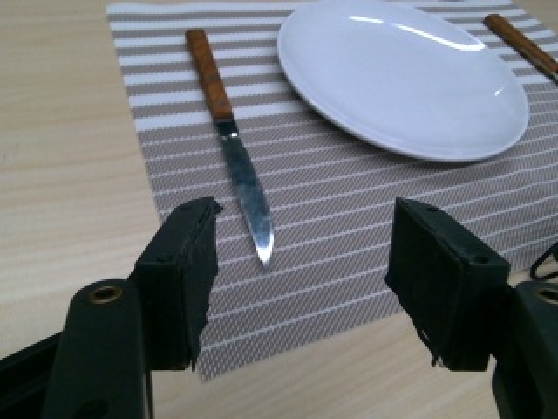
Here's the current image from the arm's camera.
What depth does the camera see the point at <532, 114> at? Roughly is fine. Don't use digits.

thirty-two centimetres

Depth of the point at <447, 124> from the viewer? Roughly is fine. Don't use digits.

twenty-eight centimetres

Find the distance between the point at <379, 126> and the camera. Roughly is fine. Don't use digits.

twenty-six centimetres

Is the distance from the camera to the point at <435, 121> smaller than the distance from the camera to the point at <292, 388>? (Y/N)

N

How much distance separates the camera from the point at <56, 238>? Roughly is fine. Don't use digits.

eighteen centimetres

